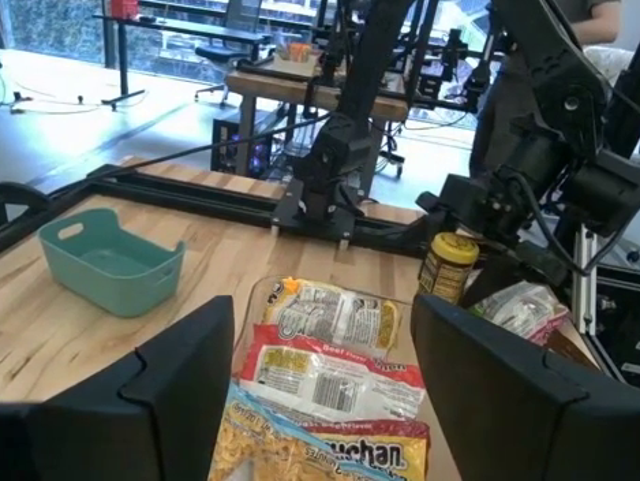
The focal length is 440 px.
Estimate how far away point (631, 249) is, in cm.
270.7
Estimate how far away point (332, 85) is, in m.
1.834
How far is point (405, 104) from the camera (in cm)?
184.3
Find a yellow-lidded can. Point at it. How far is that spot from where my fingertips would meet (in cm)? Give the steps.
Where the fingertips would meet: at (330, 316), depth: about 11.0 cm
Yellow-lidded can: at (455, 250), depth: about 48.1 cm
Ahead = object depth - fingertip depth = 48.1 - 11.0 = 37.1 cm
Right of the fingertips: about 17.0 cm
Down from the fingertips: about -0.7 cm
Distance = sqrt(ahead^2 + right^2 + down^2) = sqrt(37.1^2 + 17.0^2 + (-0.7)^2) = 40.8 cm
